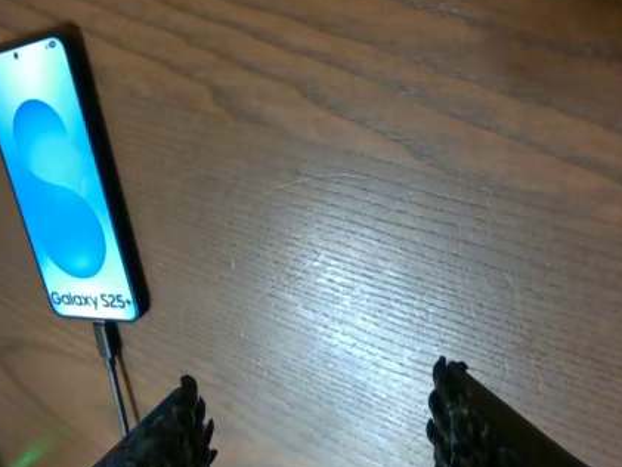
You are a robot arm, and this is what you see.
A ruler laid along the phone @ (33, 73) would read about 15.5 cm.
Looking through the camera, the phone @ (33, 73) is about 24.5 cm away.
